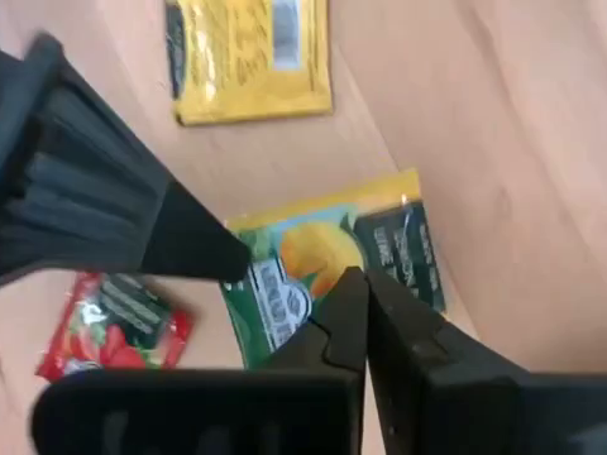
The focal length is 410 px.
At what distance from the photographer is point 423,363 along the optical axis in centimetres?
6.2

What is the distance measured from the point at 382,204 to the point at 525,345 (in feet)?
0.255

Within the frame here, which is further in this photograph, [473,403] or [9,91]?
[9,91]

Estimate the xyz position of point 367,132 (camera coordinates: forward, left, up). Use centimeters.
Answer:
(16.4, -2.6, 3.9)

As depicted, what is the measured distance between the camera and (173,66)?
0.616 feet

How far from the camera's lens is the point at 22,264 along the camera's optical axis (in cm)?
9.4

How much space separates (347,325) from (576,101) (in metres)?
0.128

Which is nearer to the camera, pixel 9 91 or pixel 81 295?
pixel 9 91

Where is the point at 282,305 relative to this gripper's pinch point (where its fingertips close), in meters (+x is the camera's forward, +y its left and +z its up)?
(0.032, 0.023, -0.008)

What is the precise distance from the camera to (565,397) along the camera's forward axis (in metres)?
0.034

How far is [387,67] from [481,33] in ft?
0.119

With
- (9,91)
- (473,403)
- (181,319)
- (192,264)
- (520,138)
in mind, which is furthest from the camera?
(181,319)

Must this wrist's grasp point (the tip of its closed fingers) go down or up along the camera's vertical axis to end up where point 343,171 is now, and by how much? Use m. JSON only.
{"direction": "up", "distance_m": 0.041}

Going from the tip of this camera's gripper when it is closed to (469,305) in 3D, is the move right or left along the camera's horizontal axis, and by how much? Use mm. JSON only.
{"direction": "right", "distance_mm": 48}

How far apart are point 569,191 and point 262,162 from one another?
0.121m

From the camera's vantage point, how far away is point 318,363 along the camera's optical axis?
62mm

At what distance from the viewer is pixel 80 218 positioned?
0.105m

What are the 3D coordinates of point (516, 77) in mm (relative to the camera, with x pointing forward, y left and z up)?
(146, -79, 55)

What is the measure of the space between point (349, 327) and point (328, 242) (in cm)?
6.8

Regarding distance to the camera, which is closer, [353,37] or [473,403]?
[473,403]

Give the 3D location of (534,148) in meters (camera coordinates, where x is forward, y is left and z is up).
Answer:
(0.146, -0.085, 0.029)

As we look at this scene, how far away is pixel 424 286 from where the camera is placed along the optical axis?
143 millimetres

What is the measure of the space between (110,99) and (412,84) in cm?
14.3

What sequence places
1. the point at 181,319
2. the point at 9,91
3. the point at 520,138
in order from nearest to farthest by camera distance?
the point at 9,91 → the point at 520,138 → the point at 181,319

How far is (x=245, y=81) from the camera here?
0.576 feet

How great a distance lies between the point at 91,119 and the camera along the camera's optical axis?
102 millimetres

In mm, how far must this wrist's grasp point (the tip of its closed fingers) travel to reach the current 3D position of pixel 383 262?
36
